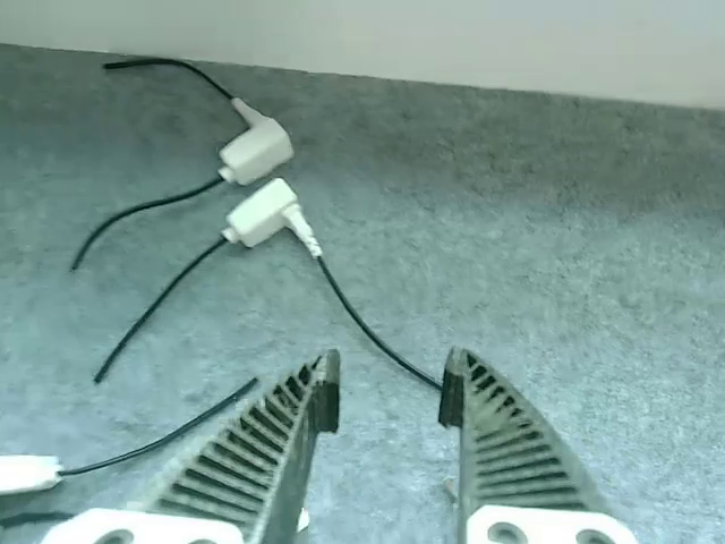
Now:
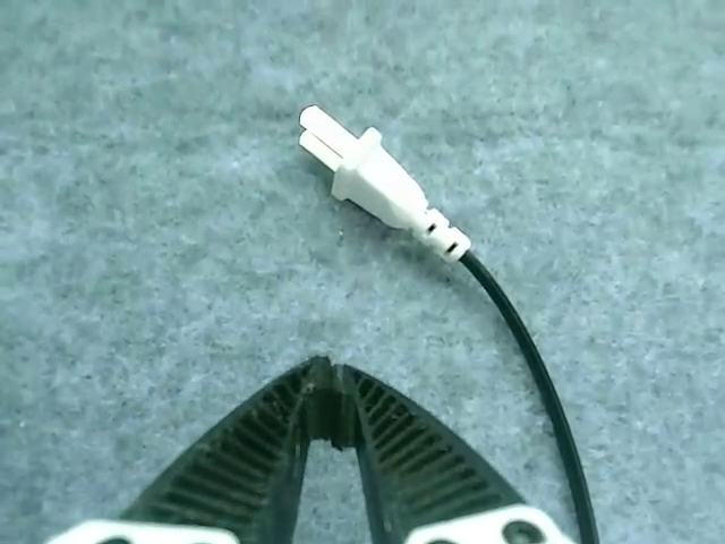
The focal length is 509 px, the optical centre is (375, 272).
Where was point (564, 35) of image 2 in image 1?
[566, 438]
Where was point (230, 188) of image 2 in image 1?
[404, 496]
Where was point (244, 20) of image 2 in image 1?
[418, 413]
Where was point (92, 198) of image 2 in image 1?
[345, 492]
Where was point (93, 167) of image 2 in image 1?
[347, 476]
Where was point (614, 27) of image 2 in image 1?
[592, 437]
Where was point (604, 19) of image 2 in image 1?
[587, 432]
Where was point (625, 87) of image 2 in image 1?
[594, 470]
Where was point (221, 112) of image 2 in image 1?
[403, 457]
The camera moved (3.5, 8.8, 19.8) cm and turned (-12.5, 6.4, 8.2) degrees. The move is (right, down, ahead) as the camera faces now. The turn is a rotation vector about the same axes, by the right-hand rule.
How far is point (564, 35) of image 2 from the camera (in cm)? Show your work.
Same point in image 1: (566, 438)
Lens distortion: small
Corrected for the turn = (566, 438) rotated by (12.5, -6.4, -8.2) degrees = (510, 296)
Disparity in y = 296 - 35 = 261 px
Pixels from centre = 296 - 272 = 24 px
Depth = (focal length · move down - pixels from centre · move ahead) / disparity = (509 · 8.8 - 24 · 19.8) / 261 = (4479.2 - 475.2) / 261 = 4004 / 261 = 15.3 cm
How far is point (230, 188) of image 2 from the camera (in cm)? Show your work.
Same point in image 1: (404, 496)
Lens distortion: small
Corrected for the turn = (404, 496) rotated by (12.5, -6.4, -8.2) degrees = (369, 371)
Disparity in y = 371 - 188 = 183 px
Pixels from centre = 371 - 272 = 99 px
Depth = (focal length · move down - pixels from centre · move ahead) / disparity = (509 · 8.8 - 99 · 19.8) / 183 = (4479.2 - 1960.2) / 183 = 2519 / 183 = 13.8 cm
